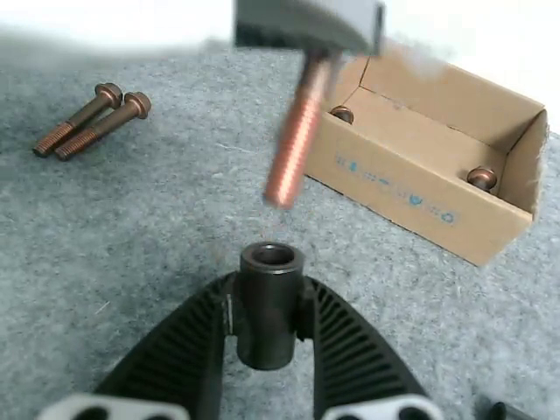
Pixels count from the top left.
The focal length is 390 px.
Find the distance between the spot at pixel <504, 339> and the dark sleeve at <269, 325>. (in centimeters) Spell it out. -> Seventeen centimetres.
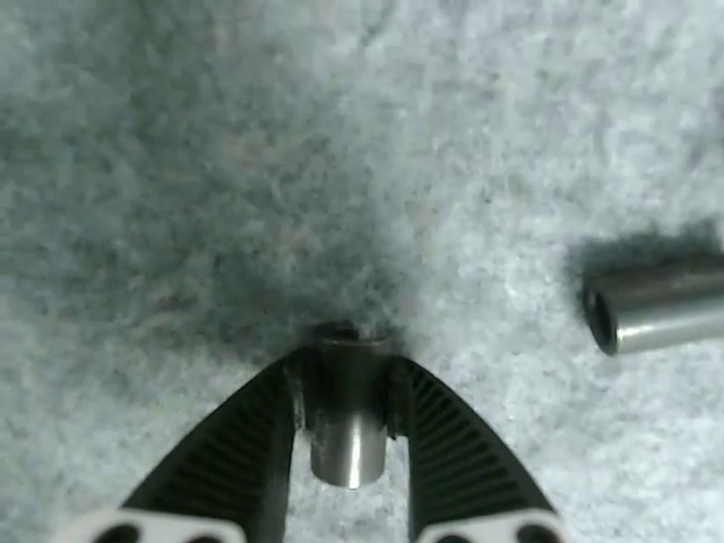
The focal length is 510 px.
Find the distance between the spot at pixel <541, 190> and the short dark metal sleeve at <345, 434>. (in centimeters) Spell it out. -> Seven centimetres.
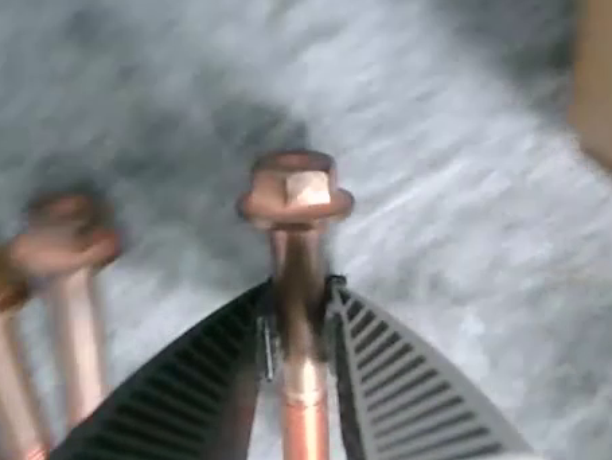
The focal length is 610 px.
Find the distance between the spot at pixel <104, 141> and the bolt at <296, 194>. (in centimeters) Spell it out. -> Four centimetres.
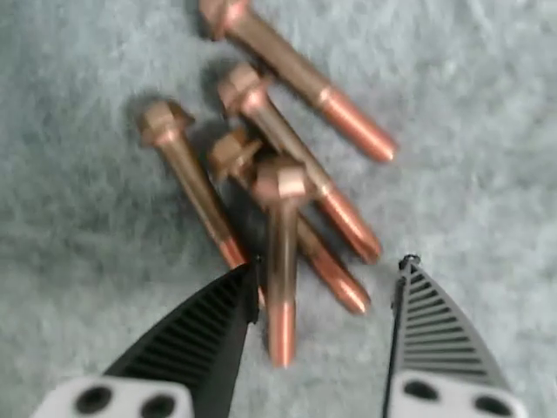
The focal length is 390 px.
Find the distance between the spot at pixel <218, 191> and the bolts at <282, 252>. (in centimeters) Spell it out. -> Three centimetres.
